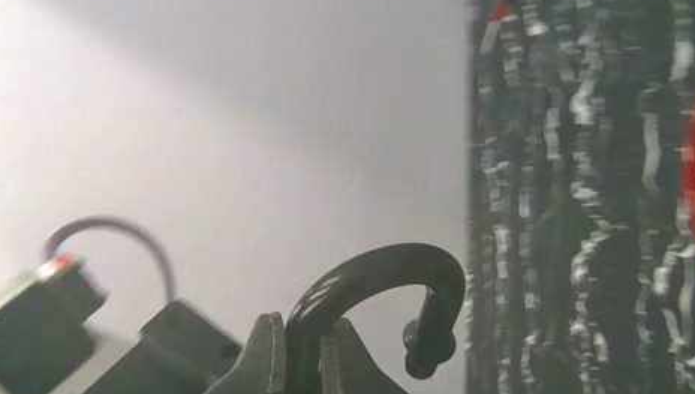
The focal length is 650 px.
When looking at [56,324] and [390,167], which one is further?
[390,167]

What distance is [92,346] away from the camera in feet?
0.873

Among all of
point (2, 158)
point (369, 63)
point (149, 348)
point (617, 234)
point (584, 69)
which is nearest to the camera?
point (149, 348)

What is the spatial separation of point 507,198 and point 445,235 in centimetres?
17.0

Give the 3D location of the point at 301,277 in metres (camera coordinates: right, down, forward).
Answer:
(-0.060, 0.106, 0.838)

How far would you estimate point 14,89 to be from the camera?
80.2 centimetres

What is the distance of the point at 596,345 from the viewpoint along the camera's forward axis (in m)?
0.546

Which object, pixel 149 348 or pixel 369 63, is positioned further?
pixel 369 63

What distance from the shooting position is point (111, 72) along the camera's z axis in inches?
32.86

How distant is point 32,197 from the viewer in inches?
30.77

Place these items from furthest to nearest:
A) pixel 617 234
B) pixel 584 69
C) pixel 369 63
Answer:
pixel 369 63, pixel 584 69, pixel 617 234

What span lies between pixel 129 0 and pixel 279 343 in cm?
83.8

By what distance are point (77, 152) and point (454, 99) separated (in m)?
0.508

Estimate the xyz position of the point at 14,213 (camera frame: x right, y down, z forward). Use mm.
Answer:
(-408, 20, 773)

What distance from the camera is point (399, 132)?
91.0 cm

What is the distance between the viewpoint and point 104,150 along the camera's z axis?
0.813m

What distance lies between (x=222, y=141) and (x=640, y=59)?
1.667 feet

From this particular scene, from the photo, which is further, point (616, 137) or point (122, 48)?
point (122, 48)

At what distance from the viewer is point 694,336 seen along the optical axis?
44.3cm

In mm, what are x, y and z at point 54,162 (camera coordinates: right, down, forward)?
(-365, -43, 796)

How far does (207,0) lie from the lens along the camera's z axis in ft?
2.900

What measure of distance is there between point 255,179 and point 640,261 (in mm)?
493

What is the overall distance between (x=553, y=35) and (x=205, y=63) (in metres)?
0.438
